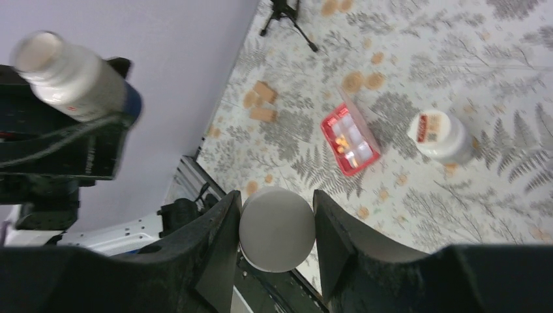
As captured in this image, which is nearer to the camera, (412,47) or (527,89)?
(527,89)

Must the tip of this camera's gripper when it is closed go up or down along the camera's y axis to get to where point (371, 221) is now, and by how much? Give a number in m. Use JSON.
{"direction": "down", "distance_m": 0.075}

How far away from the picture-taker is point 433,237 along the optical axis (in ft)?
1.188

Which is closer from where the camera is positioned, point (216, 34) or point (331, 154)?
point (331, 154)

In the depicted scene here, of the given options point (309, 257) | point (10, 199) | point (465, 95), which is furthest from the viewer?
point (309, 257)

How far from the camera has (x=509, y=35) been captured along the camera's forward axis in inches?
13.43

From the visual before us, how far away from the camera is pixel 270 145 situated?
604 mm

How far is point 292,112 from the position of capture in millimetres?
575

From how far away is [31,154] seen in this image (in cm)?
22.1

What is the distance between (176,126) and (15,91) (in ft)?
1.914

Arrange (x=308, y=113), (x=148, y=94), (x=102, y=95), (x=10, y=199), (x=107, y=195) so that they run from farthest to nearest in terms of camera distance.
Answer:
(x=107, y=195), (x=148, y=94), (x=308, y=113), (x=10, y=199), (x=102, y=95)

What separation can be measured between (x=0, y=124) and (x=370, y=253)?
12.38 inches

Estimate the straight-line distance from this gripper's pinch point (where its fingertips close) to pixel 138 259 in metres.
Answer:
0.110

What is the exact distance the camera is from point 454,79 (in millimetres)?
375

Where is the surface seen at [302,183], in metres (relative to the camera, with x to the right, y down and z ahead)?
(0.044, 0.044, 0.526)

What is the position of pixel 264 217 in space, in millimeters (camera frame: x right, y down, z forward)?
(-7, 27, 131)

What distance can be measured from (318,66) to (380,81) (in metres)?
0.140

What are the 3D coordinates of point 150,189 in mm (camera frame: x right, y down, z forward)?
(-393, 91, 858)

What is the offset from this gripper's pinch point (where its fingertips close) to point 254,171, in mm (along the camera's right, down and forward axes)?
(-53, 9, 477)

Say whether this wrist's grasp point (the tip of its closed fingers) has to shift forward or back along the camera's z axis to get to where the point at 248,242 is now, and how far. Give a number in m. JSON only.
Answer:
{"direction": "back", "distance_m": 0.019}

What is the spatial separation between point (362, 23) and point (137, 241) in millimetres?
573

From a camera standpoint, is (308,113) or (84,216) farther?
(84,216)

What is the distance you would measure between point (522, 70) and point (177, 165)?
825mm

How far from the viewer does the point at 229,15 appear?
0.773 meters

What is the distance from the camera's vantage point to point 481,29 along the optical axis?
36.3 cm

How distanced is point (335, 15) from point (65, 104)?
487 mm

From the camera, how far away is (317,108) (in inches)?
20.90
